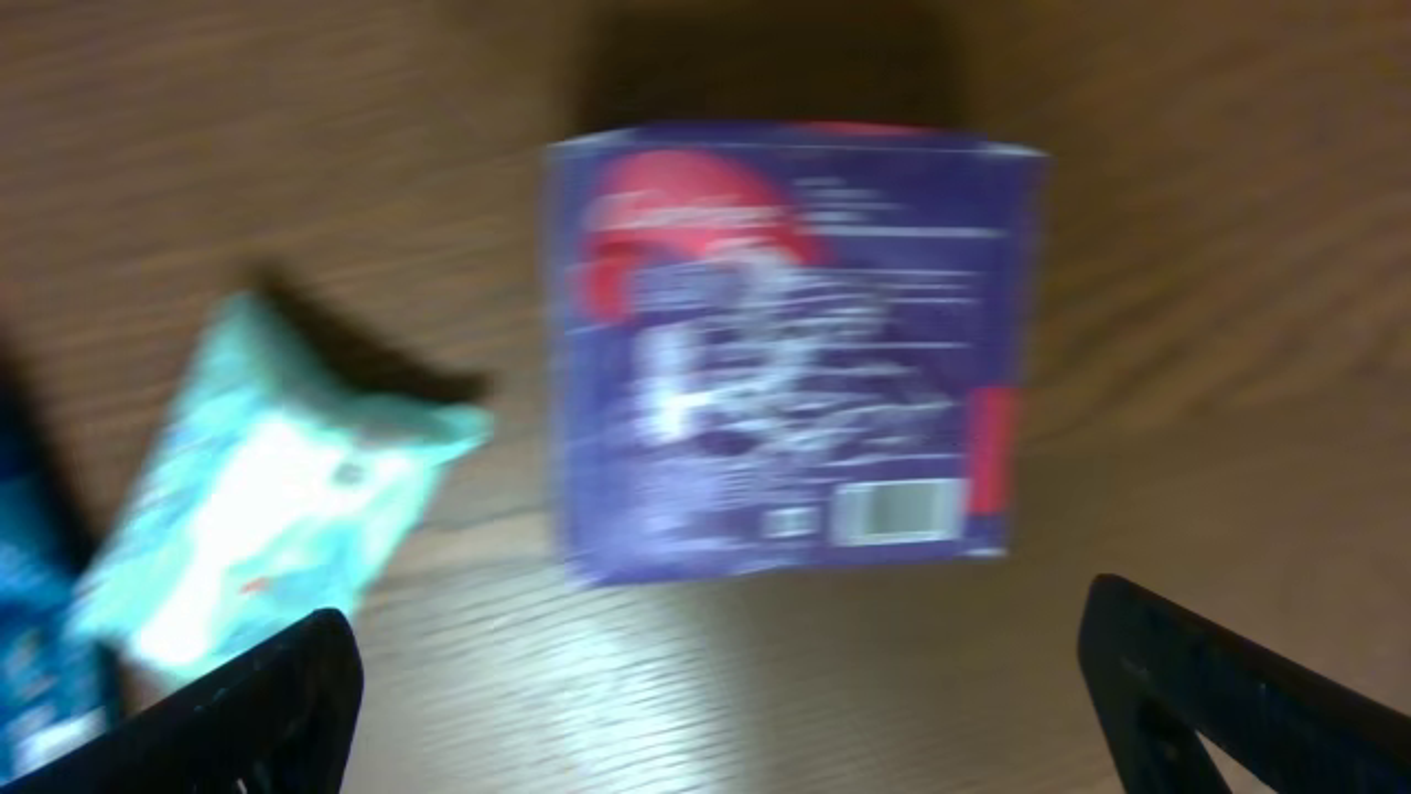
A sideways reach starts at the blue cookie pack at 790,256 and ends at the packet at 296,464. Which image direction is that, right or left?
left
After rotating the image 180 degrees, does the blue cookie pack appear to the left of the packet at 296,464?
yes
